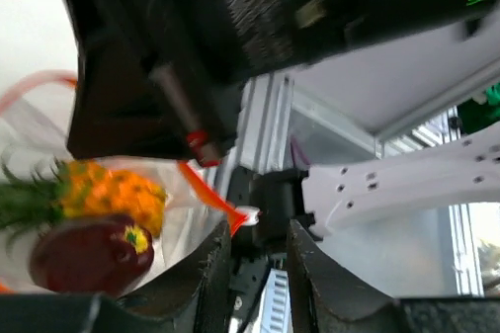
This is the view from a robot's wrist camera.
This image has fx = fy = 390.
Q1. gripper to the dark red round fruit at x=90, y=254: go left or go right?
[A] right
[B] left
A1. [B]

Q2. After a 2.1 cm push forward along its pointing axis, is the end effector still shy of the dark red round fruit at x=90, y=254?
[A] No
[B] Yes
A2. [B]

